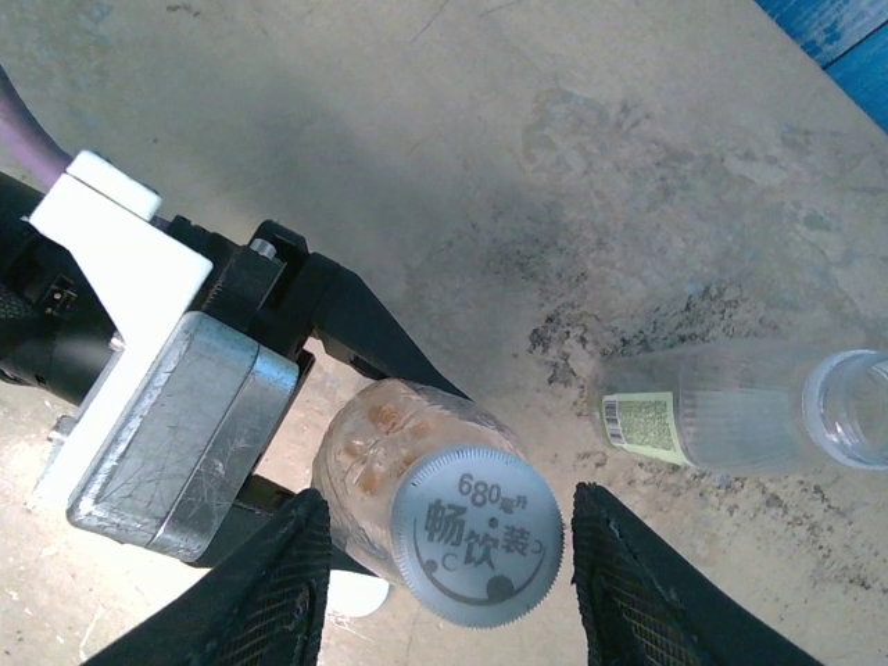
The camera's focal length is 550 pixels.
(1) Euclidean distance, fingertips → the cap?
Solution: 9 mm
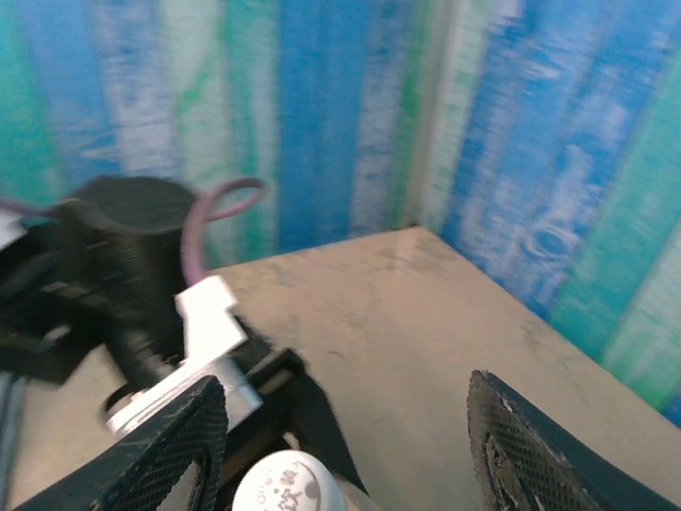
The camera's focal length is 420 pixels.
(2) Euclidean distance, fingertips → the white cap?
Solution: 43 mm
